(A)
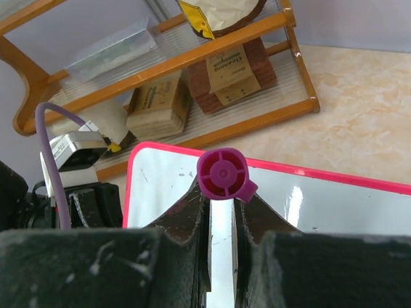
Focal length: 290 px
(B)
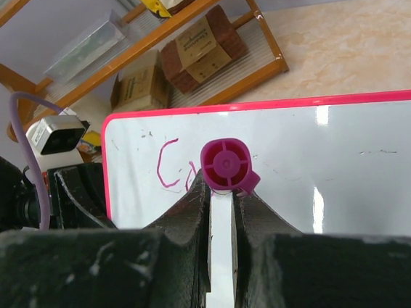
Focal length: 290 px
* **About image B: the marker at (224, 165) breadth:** 1.8 cm
